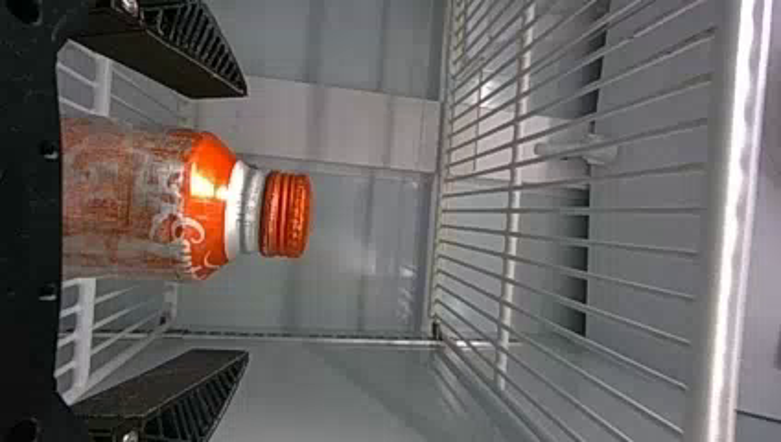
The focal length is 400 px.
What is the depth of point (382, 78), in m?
0.474
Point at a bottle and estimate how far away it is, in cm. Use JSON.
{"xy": [172, 209], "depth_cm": 14.3}
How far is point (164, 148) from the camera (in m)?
0.146
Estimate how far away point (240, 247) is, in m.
0.166
